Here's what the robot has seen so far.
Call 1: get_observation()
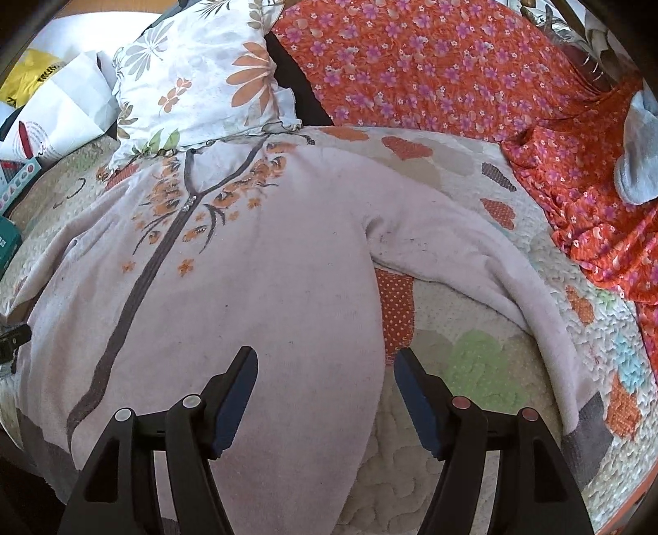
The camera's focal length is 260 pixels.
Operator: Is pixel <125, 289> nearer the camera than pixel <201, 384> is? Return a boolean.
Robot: false
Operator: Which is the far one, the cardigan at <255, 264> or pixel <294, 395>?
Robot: cardigan at <255, 264>
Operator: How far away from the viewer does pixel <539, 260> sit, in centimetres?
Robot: 23.3
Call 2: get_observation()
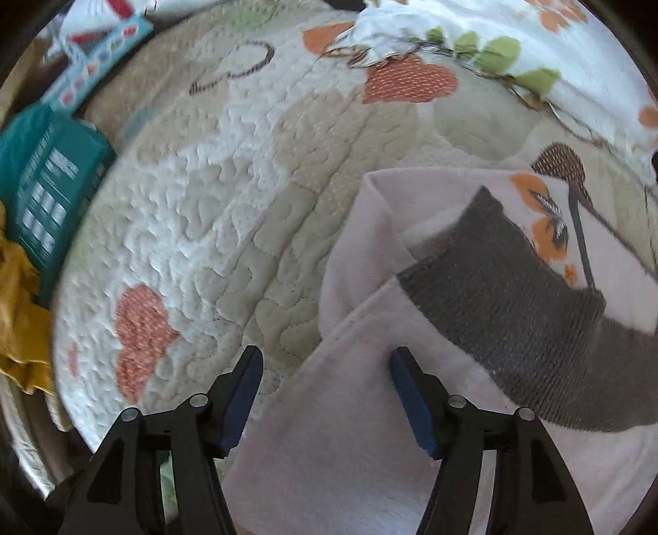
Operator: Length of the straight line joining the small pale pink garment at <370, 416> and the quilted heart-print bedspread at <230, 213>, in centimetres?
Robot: 14.3
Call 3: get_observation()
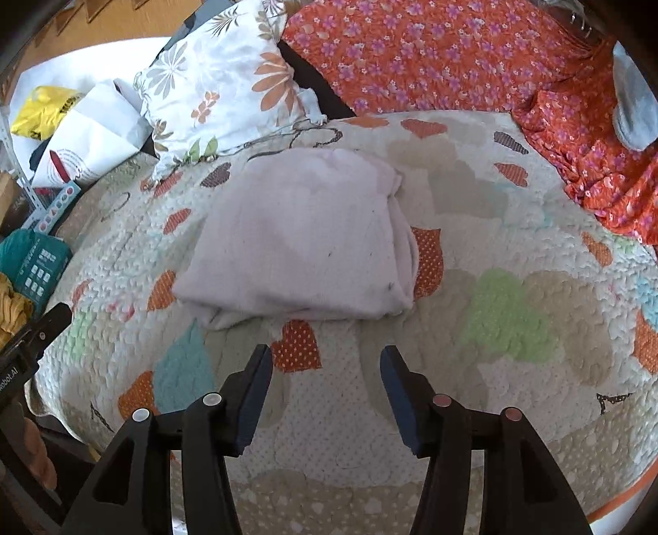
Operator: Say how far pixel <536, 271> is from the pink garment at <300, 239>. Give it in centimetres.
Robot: 22.8
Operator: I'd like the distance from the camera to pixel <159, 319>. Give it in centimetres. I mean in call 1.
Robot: 16.6
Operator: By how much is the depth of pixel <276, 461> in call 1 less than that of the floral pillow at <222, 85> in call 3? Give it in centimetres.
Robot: 28.2
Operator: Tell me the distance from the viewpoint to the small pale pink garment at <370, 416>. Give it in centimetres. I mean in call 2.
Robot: 9.7
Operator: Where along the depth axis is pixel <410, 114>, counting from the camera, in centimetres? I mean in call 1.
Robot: 45.0
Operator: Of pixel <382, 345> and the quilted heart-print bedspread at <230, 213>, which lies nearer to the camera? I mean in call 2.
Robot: pixel <382, 345>
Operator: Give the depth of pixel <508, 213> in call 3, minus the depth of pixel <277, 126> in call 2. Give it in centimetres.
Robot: 7.0
